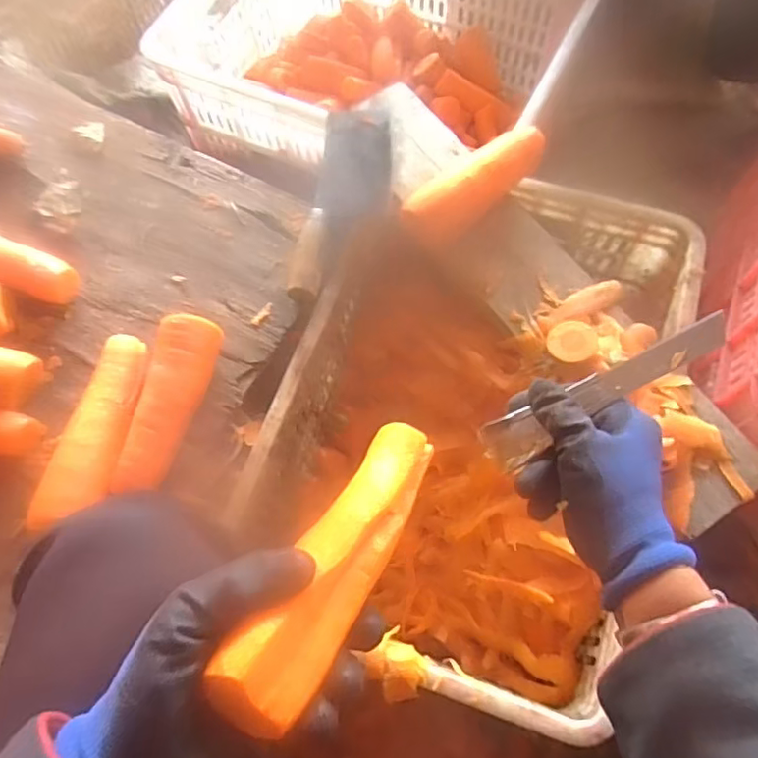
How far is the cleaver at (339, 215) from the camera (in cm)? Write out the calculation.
Edges: (362, 109), (315, 297)
Physical size ≈ 20.3 cm
Apparent size = √((362 − 315)² + (297 − 109)²) = 194 px
Focal length ≈ 580 px
Distance = focal length × physical size / apparent size = 580 × 20.3 / 194 = 60.7 cm
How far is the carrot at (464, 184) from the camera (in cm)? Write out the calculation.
Edges: (410, 231), (543, 136)
Physical size ≈ 16.3 cm
Apparent size = √((543 − 410)² + (231 − 136)²) = 163 px
Distance = focal length × physical size / apparent size = 580 × 16.3 / 163 = 58.0 cm
